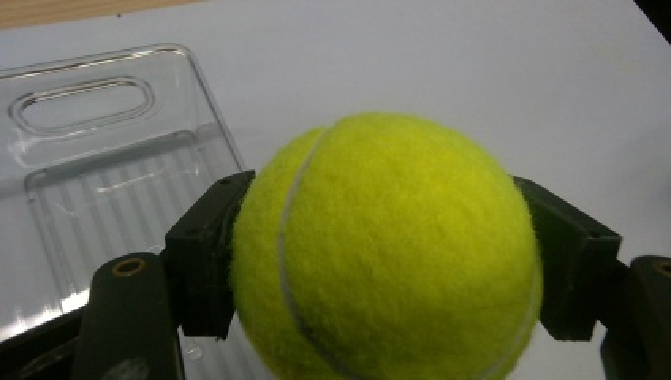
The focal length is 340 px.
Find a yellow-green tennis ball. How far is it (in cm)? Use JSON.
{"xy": [385, 269], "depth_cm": 6.0}
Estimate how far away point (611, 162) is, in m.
0.330
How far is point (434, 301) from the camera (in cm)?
6.0
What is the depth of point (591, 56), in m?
0.383
